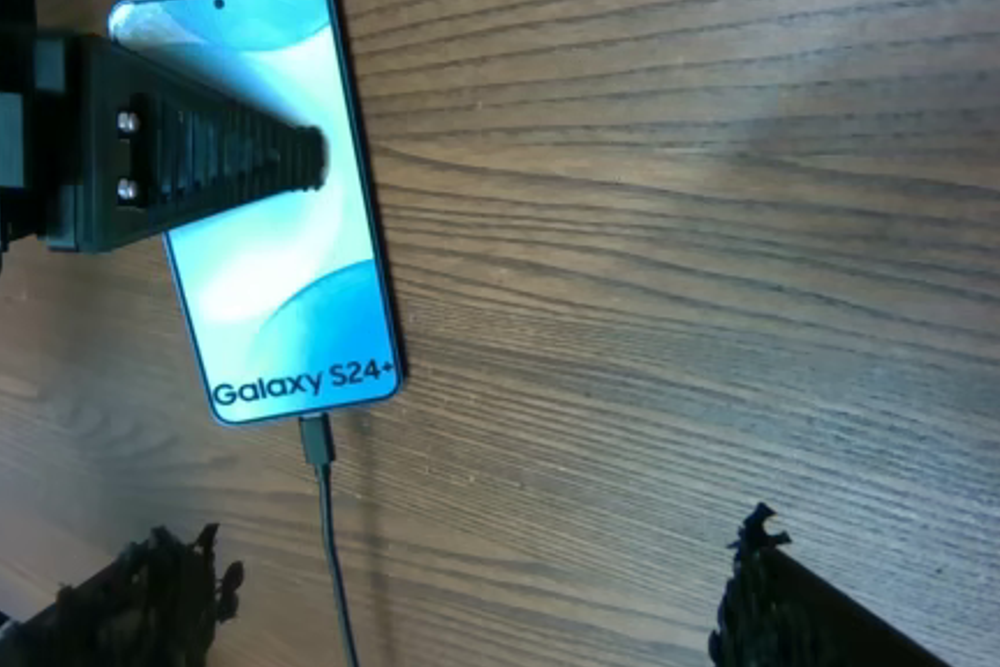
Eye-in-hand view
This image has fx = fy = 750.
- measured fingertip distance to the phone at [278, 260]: 8.3 in
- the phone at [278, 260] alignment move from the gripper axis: left 3.0 in, down 1.3 in
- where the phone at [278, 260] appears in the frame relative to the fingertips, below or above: above
